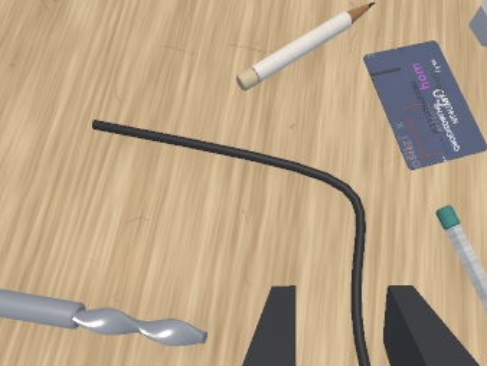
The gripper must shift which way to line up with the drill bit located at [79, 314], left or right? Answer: Left
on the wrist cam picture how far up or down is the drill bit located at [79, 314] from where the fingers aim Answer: 5.5 centimeters down
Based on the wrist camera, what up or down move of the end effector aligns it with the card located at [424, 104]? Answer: 3.6 centimeters up
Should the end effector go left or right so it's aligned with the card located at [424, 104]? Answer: Right
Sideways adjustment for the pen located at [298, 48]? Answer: 1.0 centimeters left
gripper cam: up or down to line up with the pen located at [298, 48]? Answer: Up
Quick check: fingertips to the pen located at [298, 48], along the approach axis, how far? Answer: 18.5 centimeters
